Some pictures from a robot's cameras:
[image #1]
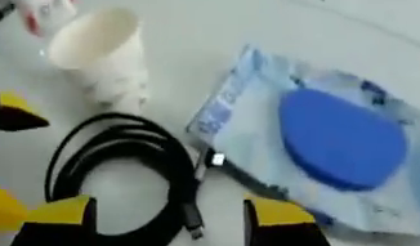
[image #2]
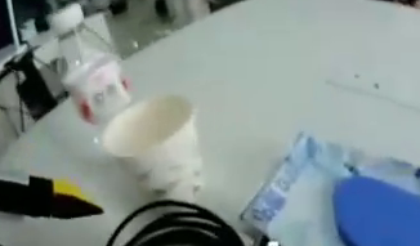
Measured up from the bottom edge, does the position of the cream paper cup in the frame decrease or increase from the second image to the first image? Increase
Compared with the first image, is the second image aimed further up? Yes
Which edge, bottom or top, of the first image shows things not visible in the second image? Bottom
